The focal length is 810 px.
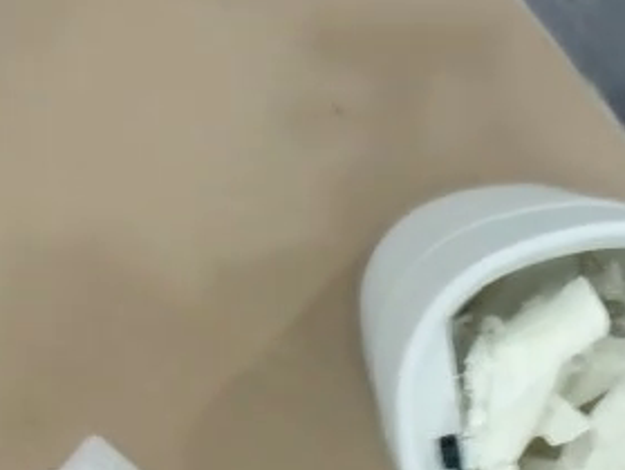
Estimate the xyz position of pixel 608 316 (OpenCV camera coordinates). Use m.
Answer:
(0.097, 0.026, 0.256)

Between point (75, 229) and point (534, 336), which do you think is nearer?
point (534, 336)

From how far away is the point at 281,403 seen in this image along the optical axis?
15.05 inches

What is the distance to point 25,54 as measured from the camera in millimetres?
354

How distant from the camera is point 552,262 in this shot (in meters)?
0.261

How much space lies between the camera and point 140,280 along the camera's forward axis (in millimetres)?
372

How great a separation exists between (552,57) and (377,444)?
203 mm

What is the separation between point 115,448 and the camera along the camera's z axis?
38.2cm

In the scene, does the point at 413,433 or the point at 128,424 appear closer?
the point at 413,433

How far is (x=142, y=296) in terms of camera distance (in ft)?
1.223

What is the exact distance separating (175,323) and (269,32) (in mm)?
138

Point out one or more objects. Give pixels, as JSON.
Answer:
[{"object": "bin", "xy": [404, 285]}]

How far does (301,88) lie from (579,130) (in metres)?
0.129

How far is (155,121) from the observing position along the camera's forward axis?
0.361m

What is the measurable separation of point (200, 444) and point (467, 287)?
198mm

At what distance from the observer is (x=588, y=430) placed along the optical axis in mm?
251

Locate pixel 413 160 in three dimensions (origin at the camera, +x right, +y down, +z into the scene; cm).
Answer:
(4.5, -3.4, 36.7)
